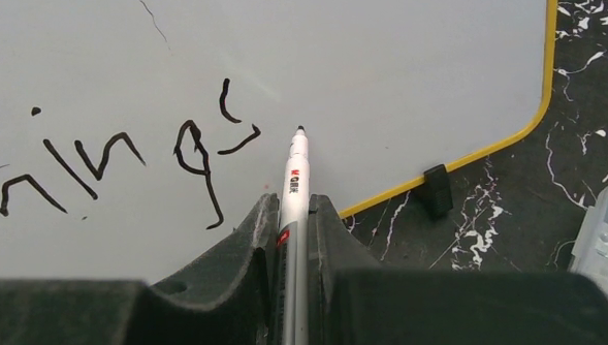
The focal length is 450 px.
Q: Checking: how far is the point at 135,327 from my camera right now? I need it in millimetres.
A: The point at 135,327 lies at roughly 32 mm from the camera.
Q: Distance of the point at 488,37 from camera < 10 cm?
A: No.
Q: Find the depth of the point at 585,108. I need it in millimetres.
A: Seen from the camera, the point at 585,108 lies at a depth of 305 mm.
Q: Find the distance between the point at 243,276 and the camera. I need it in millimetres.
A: In camera coordinates, the point at 243,276 has a depth of 80 mm.
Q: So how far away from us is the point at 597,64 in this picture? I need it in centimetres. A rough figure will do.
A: The distance between the lens and the point at 597,64 is 32 cm.
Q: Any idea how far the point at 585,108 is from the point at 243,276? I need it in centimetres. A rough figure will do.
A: distance from the point at 585,108 to the point at 243,276 is roughly 31 cm
